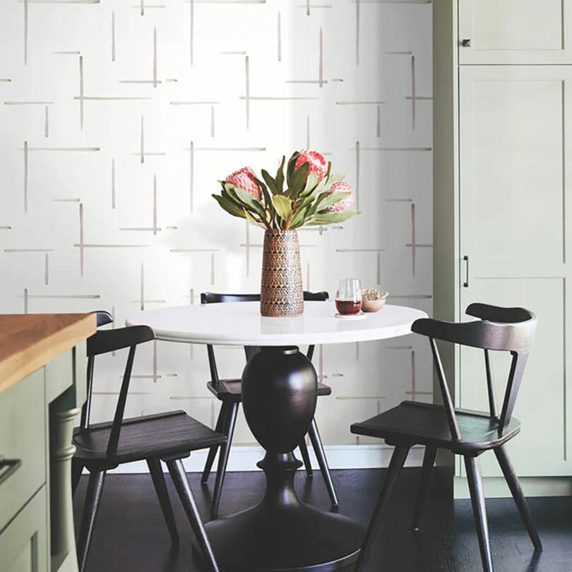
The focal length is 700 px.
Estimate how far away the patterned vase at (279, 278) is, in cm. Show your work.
Endpoints: (282, 230), (282, 317)
Actual size ≈ 27.0 cm
Size in pixels = 317 - 230 = 87 px
Depth = focal length · actual size / size in pixels = 700 · 27.0 / 87 = 217.2 cm
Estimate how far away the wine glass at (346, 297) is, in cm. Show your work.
Endpoints: (348, 278), (348, 315)
Actual size ≈ 11.6 cm
Size in pixels = 315 - 278 = 37 px
Depth = focal length · actual size / size in pixels = 700 · 11.6 / 37 = 219.5 cm
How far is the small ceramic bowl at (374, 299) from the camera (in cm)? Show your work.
Endpoints: (362, 296), (387, 296)
Actual size ≈ 8.6 cm
Size in pixels = 387 - 362 = 25 px
Depth = focal length · actual size / size in pixels = 700 · 8.6 / 25 = 240.8 cm
